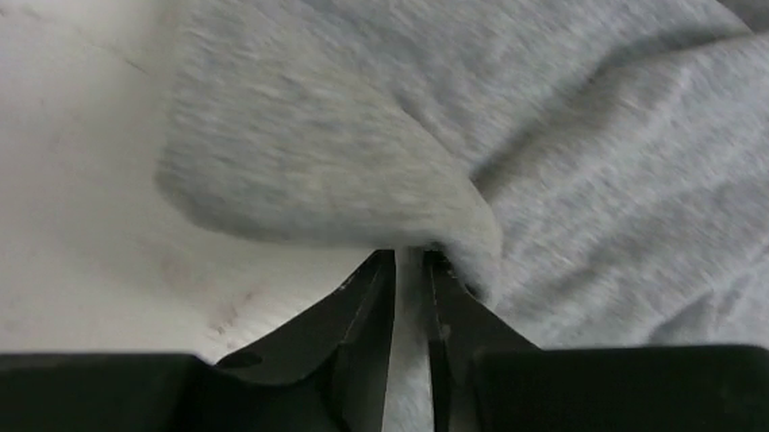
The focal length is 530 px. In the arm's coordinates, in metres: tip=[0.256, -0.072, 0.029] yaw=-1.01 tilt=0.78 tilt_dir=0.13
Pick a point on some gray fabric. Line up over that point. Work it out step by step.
Gray fabric: at (584, 81)
Going straight down, the gripper lands at: (405, 263)
Gap right in the picture ≈ 0.065 m
Gap up in the picture ≈ 0.051 m
Picture right, in the arm's axes = (cos(yaw), sin(yaw)) = (cos(-1.01), sin(-1.01)) = (0.532, -0.847)
Picture up, in the arm's axes = (-sin(yaw), cos(yaw)) = (0.847, 0.532)
Move = gap right × picture right + gap up × picture up = 0.065 × (0.532, -0.847) + 0.051 × (0.847, 0.532) = (0.078, -0.028) m
New position = tip + move = (0.256, -0.072) + (0.078, -0.028) = (0.334, -0.100) m
Length of the move = √(0.078² + (-0.028)²) = 0.083 m
Lined up to begin with (within 0.02 m)? 0.083 ≥ 0.02, so no
